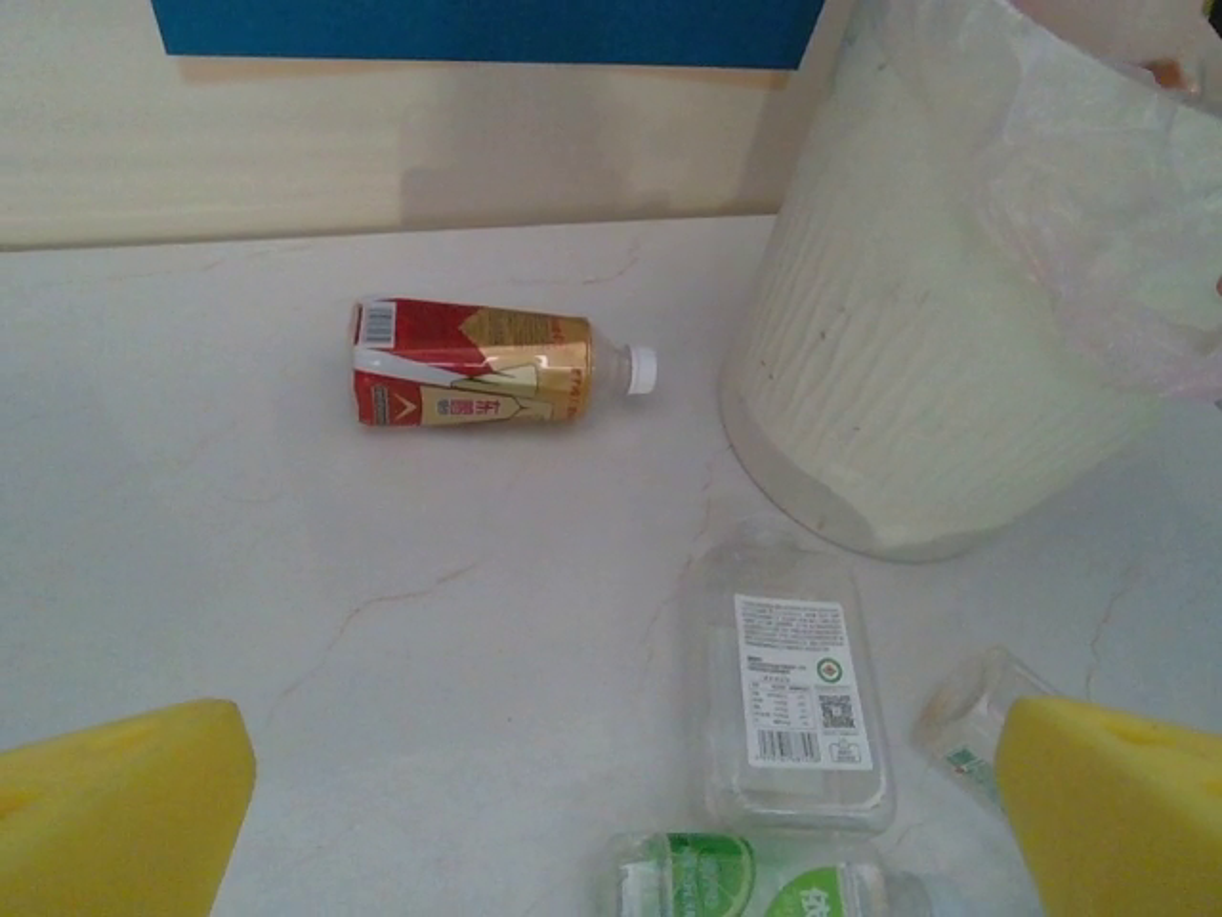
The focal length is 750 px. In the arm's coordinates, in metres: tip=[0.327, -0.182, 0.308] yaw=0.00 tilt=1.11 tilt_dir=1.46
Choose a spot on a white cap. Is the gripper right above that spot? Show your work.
White cap: at (642, 371)
Going straight down, the gripper lands: below the picture
Gap right in the picture ≈ 0.065 m
Gap up in the picture ≈ 0.297 m
Picture right, in the arm's axes = (cos(yaw), sin(yaw)) = (cos(0.00), sin(0.00)) = (1.000, 0.000)
Picture up, in the arm's axes = (-sin(yaw), cos(yaw)) = (0.000, 1.000)
Move = gap right · picture right + gap up · picture up = 0.065 · (1.000, 0.000) + 0.297 · (0.000, 1.000) = (0.065, 0.297) m
Target = tip + move = (0.327, -0.182) + (0.065, 0.297) = (0.392, 0.115) m
Distance to move = √(0.065² + 0.297²) = 0.304 m
Lined up (within 0.02 m)? 0.304 ≥ 0.02, so no
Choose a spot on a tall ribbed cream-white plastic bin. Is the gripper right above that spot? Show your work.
Tall ribbed cream-white plastic bin: at (898, 383)
Going straight down, the gripper lands: below the picture
Gap right in the picture ≈ 0.167 m
Gap up in the picture ≈ 0.217 m
Picture right, in the arm's axes = (cos(yaw), sin(yaw)) = (cos(0.00), sin(0.00)) = (1.000, 0.000)
Picture up, in the arm's axes = (-sin(yaw), cos(yaw)) = (0.000, 1.000)
Move = gap right · picture right + gap up · picture up = 0.167 · (1.000, 0.000) + 0.217 · (0.000, 1.000) = (0.167, 0.217) m
Target = tip + move = (0.327, -0.182) + (0.167, 0.217) = (0.494, 0.035) m
Distance to move = √(0.167² + 0.217²) = 0.274 m
Lined up (within 0.02 m)? 0.274 ≥ 0.02, so no
